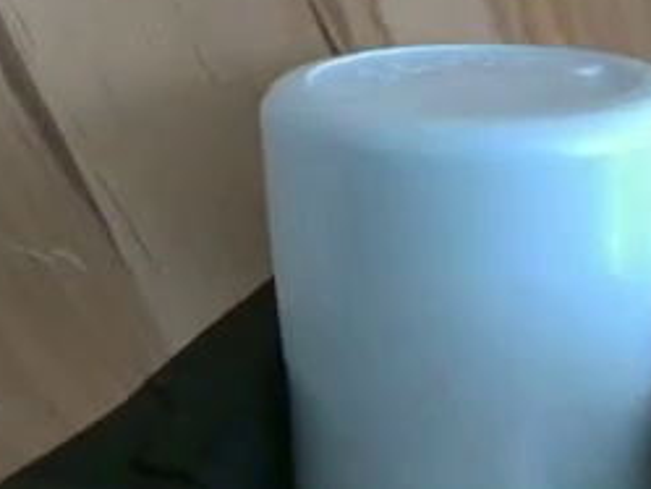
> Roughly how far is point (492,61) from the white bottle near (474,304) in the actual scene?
About 1.2 inches.
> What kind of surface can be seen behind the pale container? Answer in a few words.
A wooden surface
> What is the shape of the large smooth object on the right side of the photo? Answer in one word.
Cylindrical
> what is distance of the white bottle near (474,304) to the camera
2.8 inches.
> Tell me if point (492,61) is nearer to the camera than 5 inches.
yes
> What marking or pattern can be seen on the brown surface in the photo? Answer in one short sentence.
It has darker wood-grain streaks running across it.
